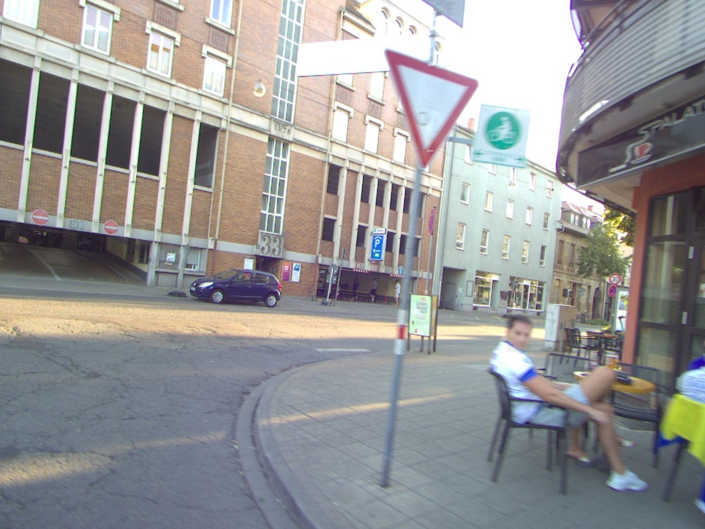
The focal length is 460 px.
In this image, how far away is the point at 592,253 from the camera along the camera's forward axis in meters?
46.6

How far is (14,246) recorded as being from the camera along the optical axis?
26484 mm

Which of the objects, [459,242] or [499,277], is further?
[499,277]

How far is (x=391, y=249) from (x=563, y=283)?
21.2 meters

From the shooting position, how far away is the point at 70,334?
302 inches

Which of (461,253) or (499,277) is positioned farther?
(499,277)

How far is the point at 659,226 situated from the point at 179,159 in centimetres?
2007

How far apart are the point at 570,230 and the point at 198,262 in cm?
3834

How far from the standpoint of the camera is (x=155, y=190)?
21502 mm

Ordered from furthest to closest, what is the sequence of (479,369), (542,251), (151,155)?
(542,251), (151,155), (479,369)

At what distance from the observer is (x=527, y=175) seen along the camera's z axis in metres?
3.46

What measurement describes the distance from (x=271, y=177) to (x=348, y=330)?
1402cm

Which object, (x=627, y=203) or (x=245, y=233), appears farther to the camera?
(x=245, y=233)

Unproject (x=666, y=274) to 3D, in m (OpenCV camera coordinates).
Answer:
(5.16, 0.16, 7.75)

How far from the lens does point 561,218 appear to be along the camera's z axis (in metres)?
48.3

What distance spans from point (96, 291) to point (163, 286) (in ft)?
12.8

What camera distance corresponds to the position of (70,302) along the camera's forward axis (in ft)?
40.9

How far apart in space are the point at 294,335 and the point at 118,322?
3935mm

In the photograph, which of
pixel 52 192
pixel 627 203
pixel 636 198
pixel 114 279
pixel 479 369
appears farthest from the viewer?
pixel 114 279

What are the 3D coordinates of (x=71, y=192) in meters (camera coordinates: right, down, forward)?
(-11.74, -2.87, 19.30)

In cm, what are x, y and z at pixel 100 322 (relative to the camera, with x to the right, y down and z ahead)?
(-515, 115, 935)

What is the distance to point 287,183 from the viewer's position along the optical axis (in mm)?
26070

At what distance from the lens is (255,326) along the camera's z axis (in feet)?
39.4
